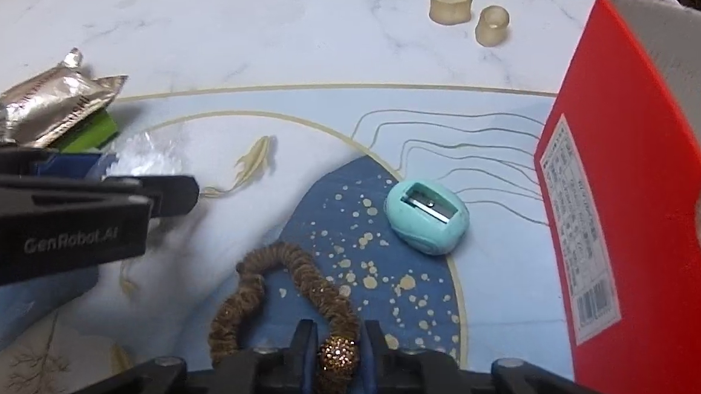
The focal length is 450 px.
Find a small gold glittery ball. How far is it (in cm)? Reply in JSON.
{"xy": [331, 360], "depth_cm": 13.9}
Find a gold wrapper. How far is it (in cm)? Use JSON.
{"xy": [35, 112], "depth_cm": 21.7}
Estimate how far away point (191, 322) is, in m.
0.19
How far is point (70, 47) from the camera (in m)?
0.31
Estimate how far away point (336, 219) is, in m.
0.22
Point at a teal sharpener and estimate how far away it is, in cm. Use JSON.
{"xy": [426, 213], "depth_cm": 19.7}
